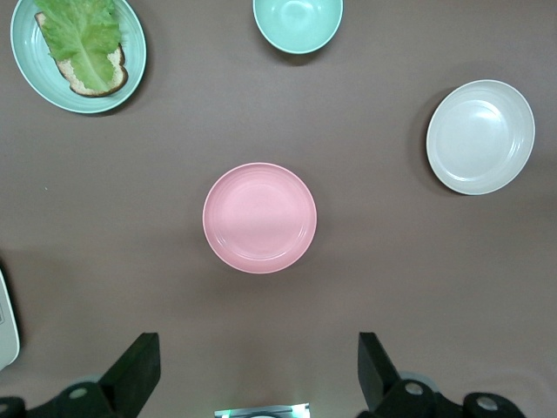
lateral/vertical alignment correction for the pink plate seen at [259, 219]
A: right by 29 millimeters, up by 12 millimeters
B: left by 29 millimeters, up by 12 millimeters
B
Along the direction of approach, how far does the pink plate lie ahead of the tips?
A: 446 millimeters
B: 96 millimeters
C: 207 millimeters
A
